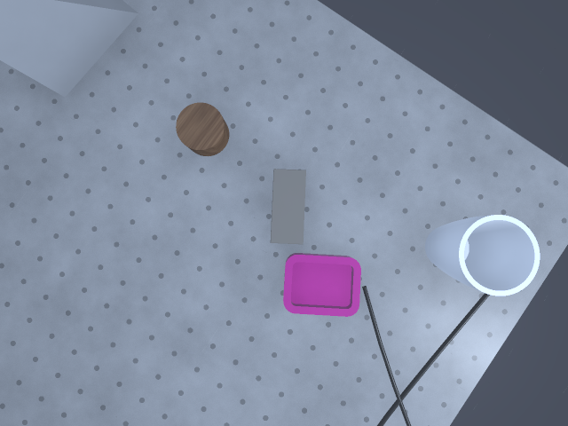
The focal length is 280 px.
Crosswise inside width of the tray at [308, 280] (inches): 1.8
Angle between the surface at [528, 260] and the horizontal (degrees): 89
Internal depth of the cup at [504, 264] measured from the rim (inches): 2.6
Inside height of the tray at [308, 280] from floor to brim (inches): 0.3
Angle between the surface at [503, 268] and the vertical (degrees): 6
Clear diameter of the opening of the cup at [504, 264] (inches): 2.3
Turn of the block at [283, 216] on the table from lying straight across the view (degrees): 88
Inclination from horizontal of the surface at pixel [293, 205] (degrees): 0
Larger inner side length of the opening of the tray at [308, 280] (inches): 2.5
